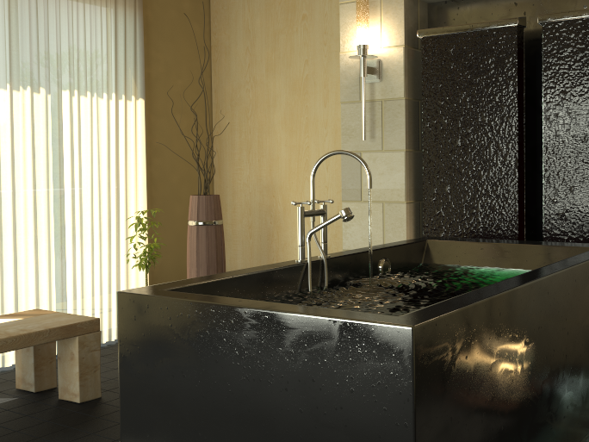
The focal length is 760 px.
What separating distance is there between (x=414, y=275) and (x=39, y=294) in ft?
7.84

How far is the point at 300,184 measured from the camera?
17.7 feet

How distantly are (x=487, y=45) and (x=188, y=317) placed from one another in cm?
265

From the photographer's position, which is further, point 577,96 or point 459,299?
point 577,96

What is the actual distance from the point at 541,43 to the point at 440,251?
1.39m

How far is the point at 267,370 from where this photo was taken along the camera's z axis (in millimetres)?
2115

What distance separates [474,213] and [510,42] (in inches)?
38.0

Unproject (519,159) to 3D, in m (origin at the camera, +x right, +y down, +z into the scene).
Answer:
(1.23, -0.33, 4.11)

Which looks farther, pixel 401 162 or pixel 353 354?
pixel 401 162

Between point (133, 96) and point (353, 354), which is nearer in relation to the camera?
point (353, 354)

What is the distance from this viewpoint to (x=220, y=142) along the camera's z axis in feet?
19.1

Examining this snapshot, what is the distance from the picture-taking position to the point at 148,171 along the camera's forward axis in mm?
5375

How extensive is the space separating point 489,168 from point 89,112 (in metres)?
2.53

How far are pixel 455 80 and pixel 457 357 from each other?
2588mm

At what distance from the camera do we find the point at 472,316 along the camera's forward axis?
2.10m

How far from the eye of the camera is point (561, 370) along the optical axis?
275 cm

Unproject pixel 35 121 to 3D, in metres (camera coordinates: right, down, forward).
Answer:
(-1.53, -0.59, 4.60)

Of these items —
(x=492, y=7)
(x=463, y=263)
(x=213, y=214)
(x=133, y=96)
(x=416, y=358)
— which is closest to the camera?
(x=416, y=358)

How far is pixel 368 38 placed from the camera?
14.7 feet

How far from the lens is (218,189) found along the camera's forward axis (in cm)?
587

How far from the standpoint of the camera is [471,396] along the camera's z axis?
2.11 metres

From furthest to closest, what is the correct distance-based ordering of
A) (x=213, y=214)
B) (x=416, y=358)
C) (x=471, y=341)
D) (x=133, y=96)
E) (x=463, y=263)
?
(x=133, y=96)
(x=213, y=214)
(x=463, y=263)
(x=471, y=341)
(x=416, y=358)

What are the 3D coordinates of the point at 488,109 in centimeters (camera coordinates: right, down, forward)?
(108, -62, 419)
